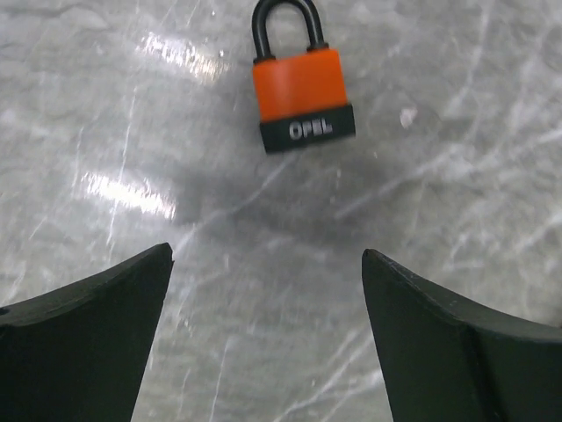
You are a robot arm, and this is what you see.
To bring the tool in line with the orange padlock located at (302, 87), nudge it right.
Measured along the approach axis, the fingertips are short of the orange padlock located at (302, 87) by 7 centimetres.
